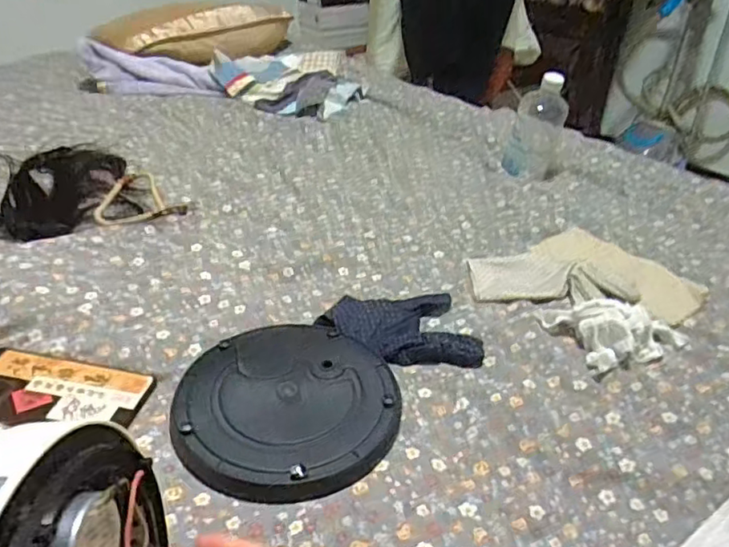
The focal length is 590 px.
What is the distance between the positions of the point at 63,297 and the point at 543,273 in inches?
21.05

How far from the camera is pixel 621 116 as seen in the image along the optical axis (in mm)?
2374

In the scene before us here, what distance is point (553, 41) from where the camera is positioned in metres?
2.161

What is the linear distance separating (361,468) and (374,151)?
68.5 centimetres

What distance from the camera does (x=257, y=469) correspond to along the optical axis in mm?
447

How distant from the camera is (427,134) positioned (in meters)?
1.113

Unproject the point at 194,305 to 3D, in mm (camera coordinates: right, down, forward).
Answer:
(-179, 33, 618)

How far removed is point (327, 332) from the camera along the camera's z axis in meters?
0.586

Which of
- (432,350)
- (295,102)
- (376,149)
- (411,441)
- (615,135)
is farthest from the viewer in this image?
(615,135)

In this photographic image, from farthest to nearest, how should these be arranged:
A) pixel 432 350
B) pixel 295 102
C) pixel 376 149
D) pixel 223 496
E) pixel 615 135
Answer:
pixel 615 135
pixel 295 102
pixel 376 149
pixel 432 350
pixel 223 496

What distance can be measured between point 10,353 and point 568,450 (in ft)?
1.699

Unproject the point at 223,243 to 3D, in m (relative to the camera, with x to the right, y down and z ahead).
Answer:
(-0.176, -0.037, 0.733)

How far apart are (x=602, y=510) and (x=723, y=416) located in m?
0.164

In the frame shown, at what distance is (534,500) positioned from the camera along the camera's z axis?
0.464m

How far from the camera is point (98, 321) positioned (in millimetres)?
591

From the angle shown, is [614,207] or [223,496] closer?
[223,496]

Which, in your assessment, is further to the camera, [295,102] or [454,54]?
[454,54]

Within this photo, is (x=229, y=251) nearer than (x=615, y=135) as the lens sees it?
Yes

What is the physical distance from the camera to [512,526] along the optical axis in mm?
445

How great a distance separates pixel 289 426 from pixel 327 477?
0.193 ft

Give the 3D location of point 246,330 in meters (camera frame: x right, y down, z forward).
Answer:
(-0.119, 0.058, 0.595)

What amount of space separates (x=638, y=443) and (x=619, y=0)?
2153 millimetres

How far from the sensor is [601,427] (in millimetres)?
527
